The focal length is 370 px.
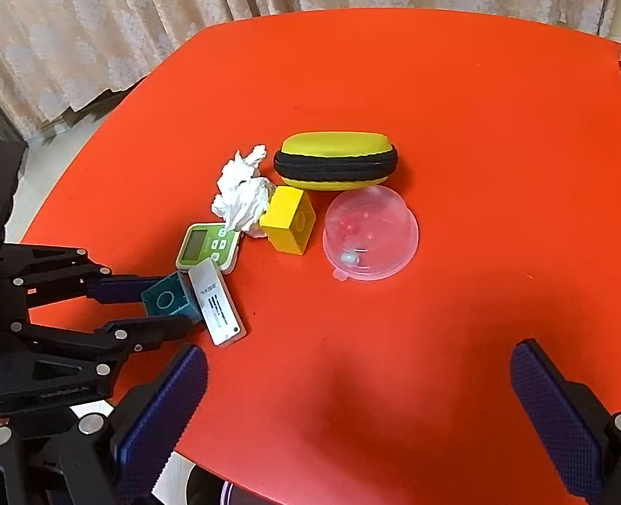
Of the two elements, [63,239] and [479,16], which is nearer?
[63,239]

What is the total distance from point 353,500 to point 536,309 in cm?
14.4

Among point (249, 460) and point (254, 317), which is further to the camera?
point (254, 317)

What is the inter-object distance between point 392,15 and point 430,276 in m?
0.38

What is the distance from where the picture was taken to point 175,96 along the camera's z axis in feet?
1.36

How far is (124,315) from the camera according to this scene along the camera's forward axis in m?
0.26

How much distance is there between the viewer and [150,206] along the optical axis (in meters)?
0.31

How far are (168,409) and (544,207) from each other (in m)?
0.24

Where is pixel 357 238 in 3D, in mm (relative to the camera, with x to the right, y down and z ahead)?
(28, -8, 223)

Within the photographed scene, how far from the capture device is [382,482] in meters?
0.16

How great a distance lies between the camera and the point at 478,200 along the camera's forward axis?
228 mm

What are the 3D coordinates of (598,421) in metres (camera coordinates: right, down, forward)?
(0.064, 0.040, 0.060)

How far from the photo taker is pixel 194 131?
35.7cm

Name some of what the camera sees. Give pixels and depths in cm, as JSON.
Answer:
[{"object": "brick", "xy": [166, 301], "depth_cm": 22.9}]

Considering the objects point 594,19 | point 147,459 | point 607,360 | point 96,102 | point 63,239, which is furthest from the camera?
point 96,102

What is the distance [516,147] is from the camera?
243 millimetres

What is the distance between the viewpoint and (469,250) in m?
0.21

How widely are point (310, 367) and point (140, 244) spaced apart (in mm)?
181
